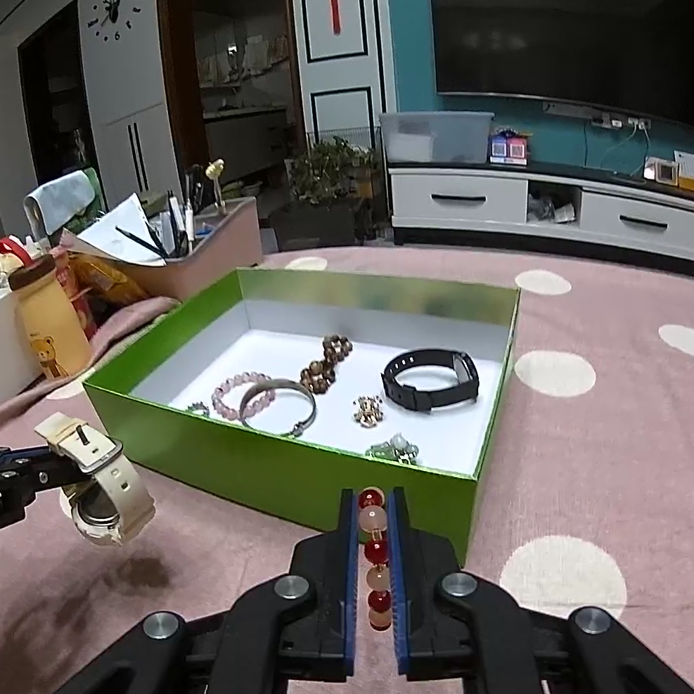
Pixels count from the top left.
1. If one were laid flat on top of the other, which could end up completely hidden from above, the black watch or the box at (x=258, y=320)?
The black watch.
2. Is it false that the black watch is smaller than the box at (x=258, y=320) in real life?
No.
